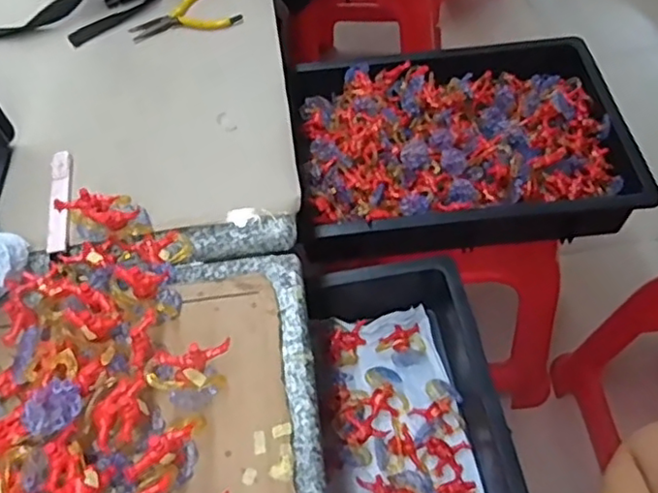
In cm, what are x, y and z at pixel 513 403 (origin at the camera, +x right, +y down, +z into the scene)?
(35.1, 29.6, 121.2)

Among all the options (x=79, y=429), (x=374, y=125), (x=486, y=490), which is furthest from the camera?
(x=374, y=125)

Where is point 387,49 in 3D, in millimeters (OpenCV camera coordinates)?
(179, -602, 1878)

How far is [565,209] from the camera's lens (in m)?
0.77

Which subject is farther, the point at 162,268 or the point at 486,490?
the point at 486,490

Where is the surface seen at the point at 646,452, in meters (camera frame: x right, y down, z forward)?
(0.159, 0.102, 0.319)

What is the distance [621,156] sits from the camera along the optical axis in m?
0.83

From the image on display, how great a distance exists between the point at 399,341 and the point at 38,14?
0.59m

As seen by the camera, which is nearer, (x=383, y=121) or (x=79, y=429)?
(x=79, y=429)

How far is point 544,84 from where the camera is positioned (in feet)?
3.02

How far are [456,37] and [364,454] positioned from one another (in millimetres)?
1645

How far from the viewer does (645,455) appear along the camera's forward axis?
319 millimetres

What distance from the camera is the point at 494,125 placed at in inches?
35.22

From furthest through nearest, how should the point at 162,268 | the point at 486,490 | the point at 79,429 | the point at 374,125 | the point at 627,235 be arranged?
the point at 627,235 → the point at 374,125 → the point at 486,490 → the point at 162,268 → the point at 79,429

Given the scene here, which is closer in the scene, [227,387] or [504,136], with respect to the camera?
[227,387]

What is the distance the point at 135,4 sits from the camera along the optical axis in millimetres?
758

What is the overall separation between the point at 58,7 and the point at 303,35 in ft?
2.41

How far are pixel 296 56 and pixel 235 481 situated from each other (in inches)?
46.15

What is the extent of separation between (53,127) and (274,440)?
44.3cm

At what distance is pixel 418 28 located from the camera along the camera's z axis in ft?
4.39

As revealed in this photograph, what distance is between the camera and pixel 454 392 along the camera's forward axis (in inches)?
27.94

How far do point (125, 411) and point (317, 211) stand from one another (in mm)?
406

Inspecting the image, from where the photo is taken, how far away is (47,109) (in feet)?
2.25
